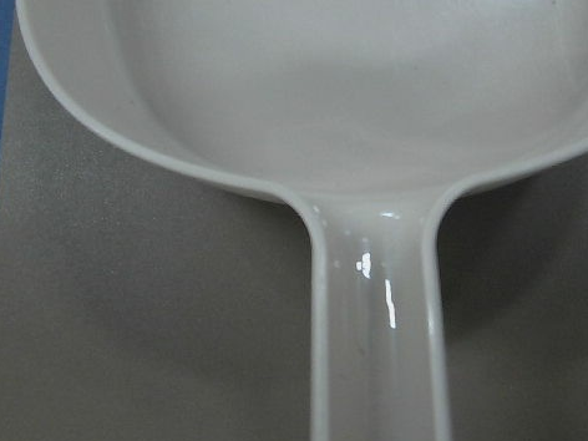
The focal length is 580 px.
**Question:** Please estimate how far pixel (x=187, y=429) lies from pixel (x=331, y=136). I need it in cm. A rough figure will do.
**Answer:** 12 cm.

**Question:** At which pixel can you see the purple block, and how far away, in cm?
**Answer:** The camera can't see the purple block from here.

